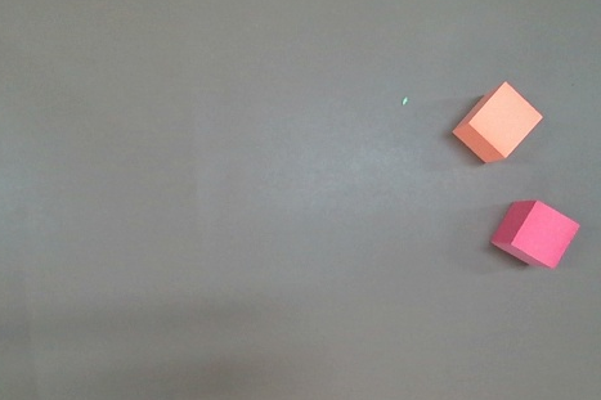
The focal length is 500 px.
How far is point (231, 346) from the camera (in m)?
0.646
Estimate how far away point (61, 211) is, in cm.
62.2
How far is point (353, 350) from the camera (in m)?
0.650
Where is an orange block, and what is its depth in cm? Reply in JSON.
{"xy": [499, 122], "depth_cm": 56.2}
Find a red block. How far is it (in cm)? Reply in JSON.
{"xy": [537, 233], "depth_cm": 58.2}
